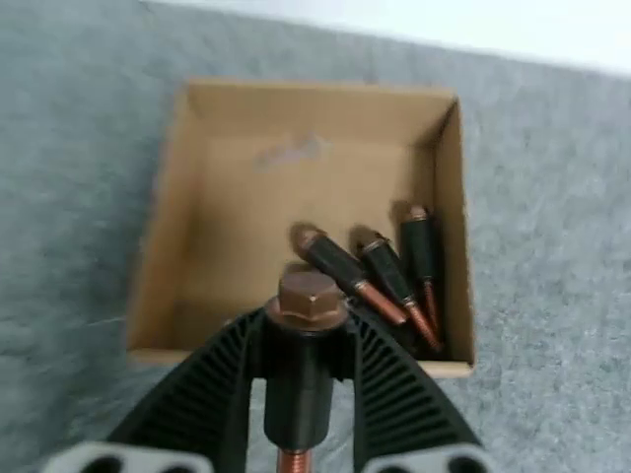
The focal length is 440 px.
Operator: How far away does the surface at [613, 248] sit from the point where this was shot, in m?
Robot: 0.271 metres
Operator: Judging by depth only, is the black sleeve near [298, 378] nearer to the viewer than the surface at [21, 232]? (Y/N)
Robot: Y
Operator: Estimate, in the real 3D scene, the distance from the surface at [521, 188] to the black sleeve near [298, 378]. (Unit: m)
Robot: 0.231 metres
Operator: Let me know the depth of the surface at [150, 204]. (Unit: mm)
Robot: 286 millimetres
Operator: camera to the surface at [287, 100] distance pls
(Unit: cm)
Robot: 27.0 centimetres
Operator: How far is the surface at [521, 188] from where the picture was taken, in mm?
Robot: 288 millimetres
